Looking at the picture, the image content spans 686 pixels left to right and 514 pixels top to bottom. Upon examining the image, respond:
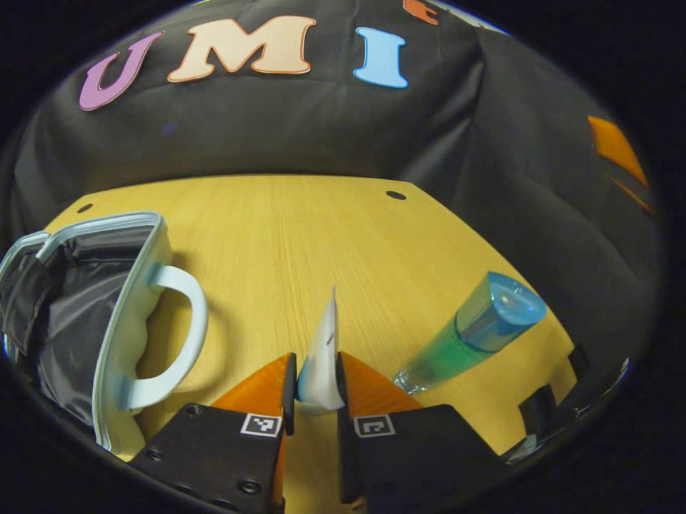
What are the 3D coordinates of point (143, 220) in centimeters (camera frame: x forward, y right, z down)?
(18.5, -22.7, -5.0)

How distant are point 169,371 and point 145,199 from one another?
46.3 cm

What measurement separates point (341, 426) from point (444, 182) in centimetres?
81.7

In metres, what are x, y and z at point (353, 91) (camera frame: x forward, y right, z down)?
(0.441, 0.043, -0.486)

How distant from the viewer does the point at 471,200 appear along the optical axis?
0.728 metres

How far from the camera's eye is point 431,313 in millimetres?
255

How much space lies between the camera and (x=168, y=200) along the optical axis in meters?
0.358

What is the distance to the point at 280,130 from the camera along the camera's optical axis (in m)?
0.470

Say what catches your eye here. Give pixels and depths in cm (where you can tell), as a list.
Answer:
- wooden table [305,243]: 32.2 cm
- blue cap [469,335]: 9.9 cm
- white skin care tube [321,357]
- open pale blue suitcase [91,300]

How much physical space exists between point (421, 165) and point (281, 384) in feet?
2.524

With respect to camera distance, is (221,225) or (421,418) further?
(221,225)

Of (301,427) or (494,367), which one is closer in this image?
(301,427)

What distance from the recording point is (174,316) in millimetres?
180

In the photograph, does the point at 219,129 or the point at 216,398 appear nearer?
the point at 216,398

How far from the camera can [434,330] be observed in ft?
0.764

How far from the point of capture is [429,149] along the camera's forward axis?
0.637 metres

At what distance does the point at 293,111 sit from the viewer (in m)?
0.443

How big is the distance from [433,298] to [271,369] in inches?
9.12
